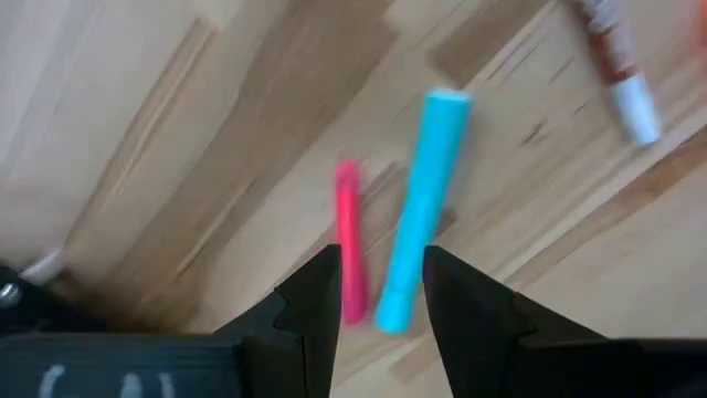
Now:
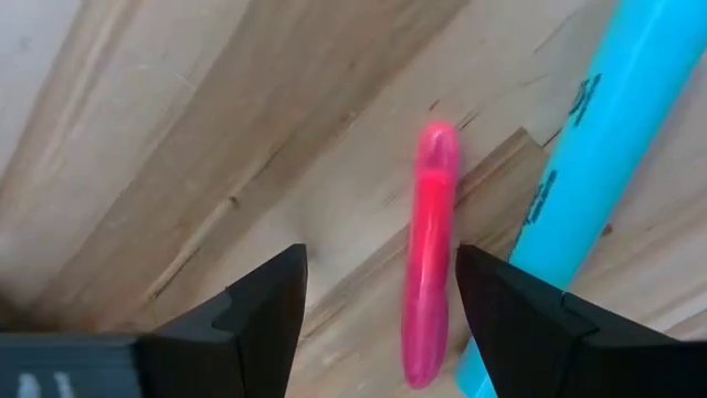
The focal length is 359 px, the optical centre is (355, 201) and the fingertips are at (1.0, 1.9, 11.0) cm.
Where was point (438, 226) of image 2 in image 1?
[353, 222]
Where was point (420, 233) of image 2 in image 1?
[343, 227]
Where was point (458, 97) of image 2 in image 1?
[355, 147]
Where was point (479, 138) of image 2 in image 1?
[371, 168]
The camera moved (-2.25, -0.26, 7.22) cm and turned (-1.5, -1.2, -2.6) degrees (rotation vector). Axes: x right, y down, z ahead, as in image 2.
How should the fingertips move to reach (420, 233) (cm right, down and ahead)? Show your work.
Same point in image 1: (343, 227)
Lens distortion: small
Without the rotation = (343, 227) rotated by (1.5, 1.2, 2.6) degrees = (350, 217)
Disparity in x = 350 - 420 = -70 px
Pixels from centre = 350 - 355 = -5 px
Depth = (focal length * move right - pixels from centre * move ahead) / disparity = (359 * (-2.25) - (-5) * 7.22) / (-70) = (-807.75 - (-36.1)) / (-70) = -771.65 / (-70) = 11.0 cm
Right of the camera = (x - centre x) * depth / focal length = (420 - 355) * 11.0 / 359 = 2.0 cm
Down from the camera = (y - centre y) * depth / focal length = (233 - 201) * 11.0 / 359 = 1.0 cm
From the fingertips = (right, down, depth) - fingertips = (2.0, 1.0, 11.0) - (1.0, 1.9, 11.0) = (1.0, -0.9, 0.0) cm
If I closed now, would that point be between the fingertips? yes
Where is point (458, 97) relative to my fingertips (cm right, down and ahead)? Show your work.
Same point in image 1: (355, 147)
Lens distortion: small
Without the rotation = (355, 147) rotated by (1.5, 1.2, 2.6) degrees = (365, 138)
Disparity in x = 365 - 458 = -93 px
Pixels from centre = 365 - 355 = 10 px
Depth = (focal length * move right - pixels from centre * move ahead) / disparity = (359 * (-2.25) - 10 * 7.22) / (-93) = (-807.75 - 72.2) / (-93) = -879.95 / (-93) = 9.5 cm
Right of the camera = (x - centre x) * depth / focal length = (458 - 355) * 9.5 / 359 = 2.7 cm
Down from the camera = (y - centre y) * depth / focal length = (97 - 201) * 9.5 / 359 = -2.8 cm
From the fingertips = (right, down, depth) - fingertips = (2.7, -2.8, 9.5) - (1.0, 1.9, 11.0) = (1.7, -4.7, -1.5) cm
If I closed now, would that point be between the fingertips? no
